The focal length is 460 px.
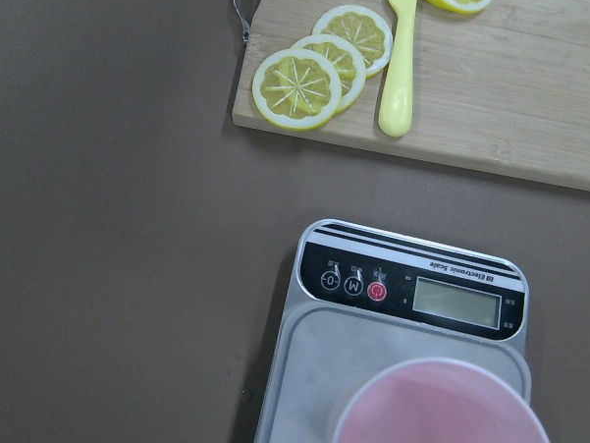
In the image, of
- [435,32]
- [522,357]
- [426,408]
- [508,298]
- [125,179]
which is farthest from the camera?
[435,32]

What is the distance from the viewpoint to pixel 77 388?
0.268 m

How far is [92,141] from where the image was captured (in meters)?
0.308

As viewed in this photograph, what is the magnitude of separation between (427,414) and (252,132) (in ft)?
0.678

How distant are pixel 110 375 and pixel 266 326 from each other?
9.7 cm

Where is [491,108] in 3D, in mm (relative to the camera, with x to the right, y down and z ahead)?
(137, -79, 319)

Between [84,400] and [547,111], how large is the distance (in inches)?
14.05

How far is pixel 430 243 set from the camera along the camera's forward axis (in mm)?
287

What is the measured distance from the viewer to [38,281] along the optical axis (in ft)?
0.927

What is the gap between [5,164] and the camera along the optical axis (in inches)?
11.80

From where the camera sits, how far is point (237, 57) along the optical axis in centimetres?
33.3

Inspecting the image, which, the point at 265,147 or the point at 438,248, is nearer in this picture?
the point at 438,248

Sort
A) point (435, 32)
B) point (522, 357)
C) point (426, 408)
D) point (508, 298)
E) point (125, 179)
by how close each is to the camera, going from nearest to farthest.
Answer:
1. point (426, 408)
2. point (522, 357)
3. point (508, 298)
4. point (125, 179)
5. point (435, 32)

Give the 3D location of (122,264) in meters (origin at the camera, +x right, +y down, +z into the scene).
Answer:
(-0.109, 0.027, 0.289)

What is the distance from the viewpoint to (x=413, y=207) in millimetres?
313

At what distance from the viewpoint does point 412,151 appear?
0.312 m

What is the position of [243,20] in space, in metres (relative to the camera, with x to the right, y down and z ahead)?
(-0.037, -0.148, 0.337)

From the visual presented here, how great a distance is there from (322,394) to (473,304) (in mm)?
109

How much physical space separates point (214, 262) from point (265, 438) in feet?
0.361

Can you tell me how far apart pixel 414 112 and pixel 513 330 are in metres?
0.155

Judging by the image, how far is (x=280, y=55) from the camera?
1.004 ft

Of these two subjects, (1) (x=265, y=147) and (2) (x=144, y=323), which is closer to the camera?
(2) (x=144, y=323)

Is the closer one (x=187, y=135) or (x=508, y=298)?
(x=508, y=298)
